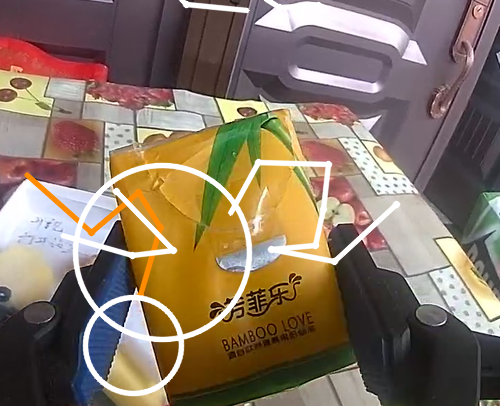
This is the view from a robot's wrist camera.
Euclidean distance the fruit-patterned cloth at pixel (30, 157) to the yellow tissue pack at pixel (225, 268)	19.9 inches
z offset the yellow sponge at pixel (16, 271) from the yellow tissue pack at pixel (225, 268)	9.8 inches
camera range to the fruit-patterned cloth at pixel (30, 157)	20.2 inches
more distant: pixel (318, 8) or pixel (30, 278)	pixel (318, 8)
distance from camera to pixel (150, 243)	4.1 inches
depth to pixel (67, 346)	2.9 inches
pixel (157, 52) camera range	36.1 inches
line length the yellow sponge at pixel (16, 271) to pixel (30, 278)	0.6 inches
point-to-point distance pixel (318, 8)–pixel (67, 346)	40.4 inches
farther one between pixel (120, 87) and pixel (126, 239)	pixel (120, 87)
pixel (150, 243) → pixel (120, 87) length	26.6 inches
